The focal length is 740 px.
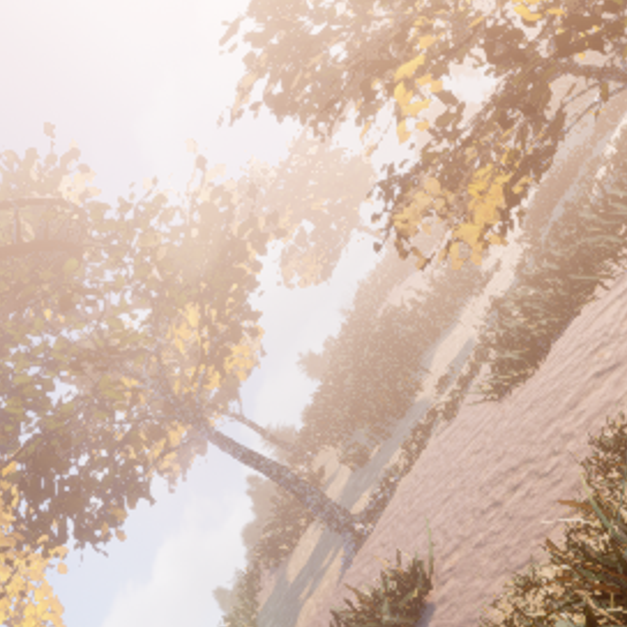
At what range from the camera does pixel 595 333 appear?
14.5 meters

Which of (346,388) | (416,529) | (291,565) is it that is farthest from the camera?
(346,388)

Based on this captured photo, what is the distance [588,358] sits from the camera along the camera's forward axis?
14030 mm

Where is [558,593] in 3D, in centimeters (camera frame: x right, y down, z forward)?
(301, 358, 981)

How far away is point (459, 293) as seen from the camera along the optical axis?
31.9m

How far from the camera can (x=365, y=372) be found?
40383mm

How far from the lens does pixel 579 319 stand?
15.8 m

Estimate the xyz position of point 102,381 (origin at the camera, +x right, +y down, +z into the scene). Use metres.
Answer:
(-7.25, 2.35, 24.14)

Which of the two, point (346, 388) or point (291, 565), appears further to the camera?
point (346, 388)

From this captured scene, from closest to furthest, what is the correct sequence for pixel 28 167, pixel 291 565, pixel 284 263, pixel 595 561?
pixel 595 561, pixel 28 167, pixel 291 565, pixel 284 263

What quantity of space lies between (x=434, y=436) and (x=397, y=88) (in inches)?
635

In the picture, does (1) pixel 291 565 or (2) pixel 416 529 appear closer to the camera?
(2) pixel 416 529

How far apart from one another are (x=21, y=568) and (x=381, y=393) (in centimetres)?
1751

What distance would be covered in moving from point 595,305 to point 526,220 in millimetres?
14627

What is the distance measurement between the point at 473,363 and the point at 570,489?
1268 cm

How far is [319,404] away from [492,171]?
37427 mm

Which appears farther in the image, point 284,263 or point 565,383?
point 284,263

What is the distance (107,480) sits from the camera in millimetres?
24648

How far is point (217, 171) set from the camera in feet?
90.7

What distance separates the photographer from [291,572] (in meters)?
31.6

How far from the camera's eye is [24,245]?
69.8 ft

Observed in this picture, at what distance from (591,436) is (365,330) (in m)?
35.4

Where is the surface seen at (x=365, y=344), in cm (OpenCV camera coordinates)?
(264, 191, 4326)
